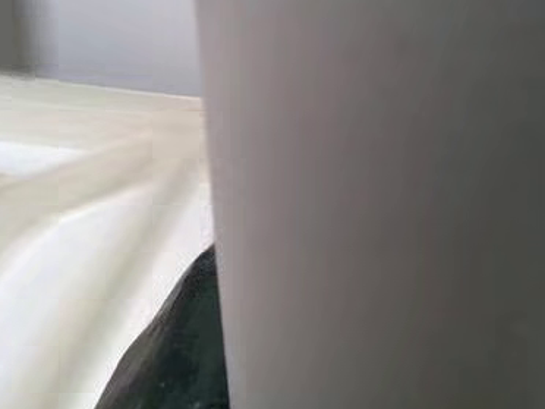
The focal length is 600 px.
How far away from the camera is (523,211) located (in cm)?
4.4

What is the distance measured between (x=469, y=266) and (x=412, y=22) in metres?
0.02

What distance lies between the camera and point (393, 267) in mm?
49

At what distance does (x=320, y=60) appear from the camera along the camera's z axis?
4.4 centimetres

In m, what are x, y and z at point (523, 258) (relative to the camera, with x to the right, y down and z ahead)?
(0.020, 0.004, 0.046)

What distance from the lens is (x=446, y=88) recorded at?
0.04 m

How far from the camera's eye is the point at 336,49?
0.140ft

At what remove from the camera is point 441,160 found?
0.04 meters

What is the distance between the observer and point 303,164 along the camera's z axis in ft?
0.16

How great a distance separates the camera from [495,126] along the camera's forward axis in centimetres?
4.1

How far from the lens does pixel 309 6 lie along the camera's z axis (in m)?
0.04

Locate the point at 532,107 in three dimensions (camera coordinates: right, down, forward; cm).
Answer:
(1.8, -0.7, 4.0)

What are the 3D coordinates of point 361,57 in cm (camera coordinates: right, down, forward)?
(0.6, -1.1, 4.2)

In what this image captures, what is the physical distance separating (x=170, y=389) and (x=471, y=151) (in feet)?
0.13
